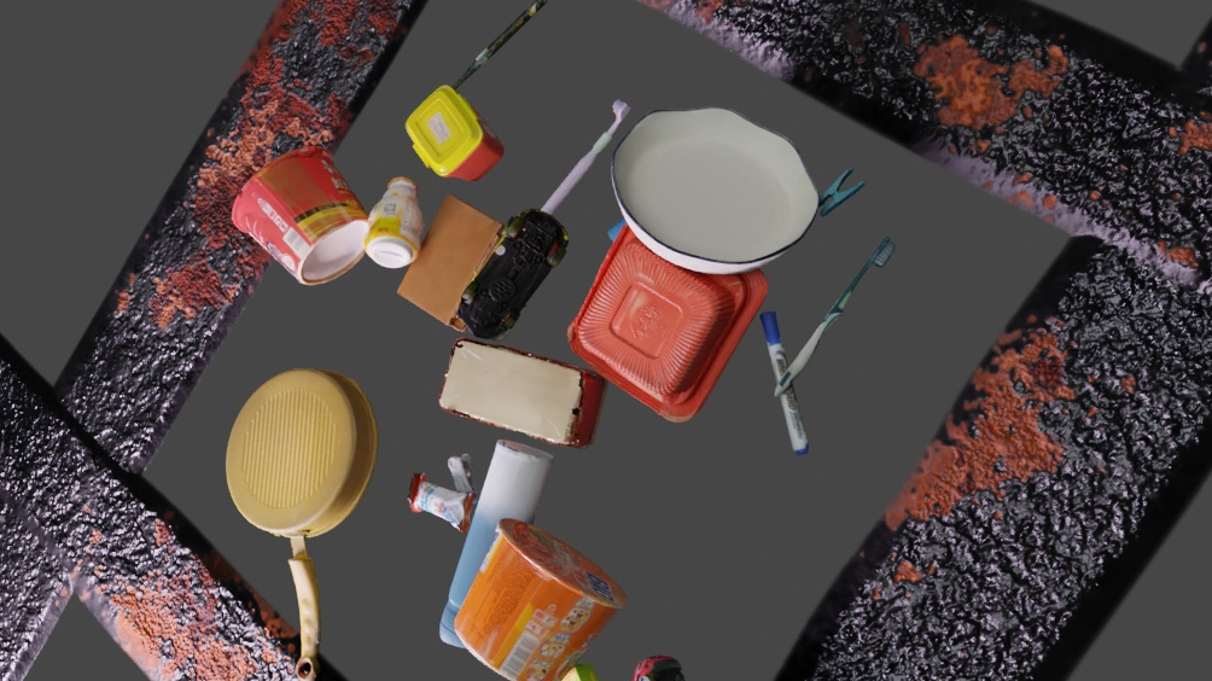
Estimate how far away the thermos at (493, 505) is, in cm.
116.9
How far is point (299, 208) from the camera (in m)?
1.235
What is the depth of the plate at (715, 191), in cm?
109.0
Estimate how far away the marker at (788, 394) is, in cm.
109.9
